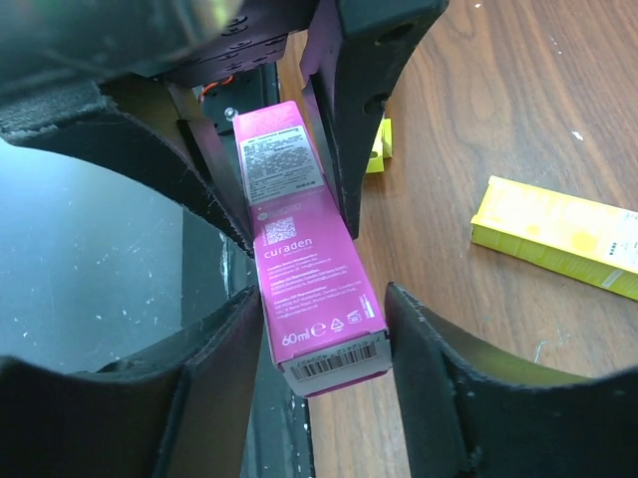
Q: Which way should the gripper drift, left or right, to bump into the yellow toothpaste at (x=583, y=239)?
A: right
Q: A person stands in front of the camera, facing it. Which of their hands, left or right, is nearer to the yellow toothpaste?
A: left
